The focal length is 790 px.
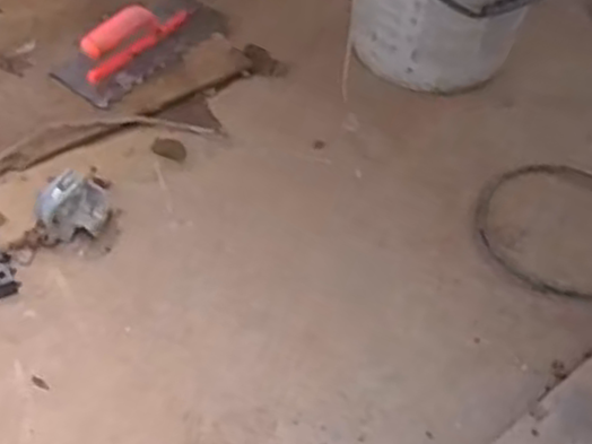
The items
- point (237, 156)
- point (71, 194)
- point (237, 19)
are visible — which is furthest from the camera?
point (237, 19)

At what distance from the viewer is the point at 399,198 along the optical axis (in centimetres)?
107.1

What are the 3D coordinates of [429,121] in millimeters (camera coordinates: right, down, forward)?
(195, -145, 1170)

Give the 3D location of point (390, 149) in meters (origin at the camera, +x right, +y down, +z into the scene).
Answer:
(0.132, -0.100, 1.125)

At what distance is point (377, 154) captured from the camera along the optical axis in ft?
3.667

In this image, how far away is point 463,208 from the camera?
3.504 feet

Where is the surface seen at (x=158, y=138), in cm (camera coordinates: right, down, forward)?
(-19.2, -11.6, 111.8)

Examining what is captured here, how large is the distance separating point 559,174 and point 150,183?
572mm

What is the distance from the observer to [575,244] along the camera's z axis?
103.3 centimetres

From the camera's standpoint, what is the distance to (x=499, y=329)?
0.953 metres

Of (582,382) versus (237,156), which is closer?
(582,382)

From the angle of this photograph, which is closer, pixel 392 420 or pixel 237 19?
pixel 392 420

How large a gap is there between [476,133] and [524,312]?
0.311 metres

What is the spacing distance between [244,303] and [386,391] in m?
0.199

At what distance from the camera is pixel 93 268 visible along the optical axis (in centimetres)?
97.9

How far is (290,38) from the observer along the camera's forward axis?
4.222 feet

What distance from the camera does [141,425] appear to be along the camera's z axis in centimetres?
84.5

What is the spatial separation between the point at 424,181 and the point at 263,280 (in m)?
0.275

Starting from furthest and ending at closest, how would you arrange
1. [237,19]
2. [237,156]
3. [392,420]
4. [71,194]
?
[237,19]
[237,156]
[71,194]
[392,420]

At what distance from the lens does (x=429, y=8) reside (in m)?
1.112

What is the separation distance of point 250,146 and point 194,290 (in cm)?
25.7

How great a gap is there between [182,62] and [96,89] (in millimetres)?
139
